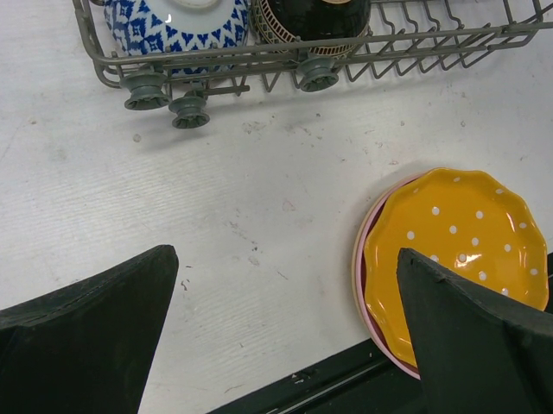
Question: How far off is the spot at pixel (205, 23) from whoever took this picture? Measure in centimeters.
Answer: 28.1 centimeters.

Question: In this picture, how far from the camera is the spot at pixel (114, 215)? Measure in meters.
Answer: 0.312 meters.

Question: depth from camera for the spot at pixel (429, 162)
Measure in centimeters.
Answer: 39.1 centimeters.

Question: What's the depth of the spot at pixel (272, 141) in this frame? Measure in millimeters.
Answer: 351 millimeters.

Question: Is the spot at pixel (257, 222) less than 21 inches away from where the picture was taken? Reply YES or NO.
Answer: YES.

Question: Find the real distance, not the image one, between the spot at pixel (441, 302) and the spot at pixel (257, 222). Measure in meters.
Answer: 0.249 meters.

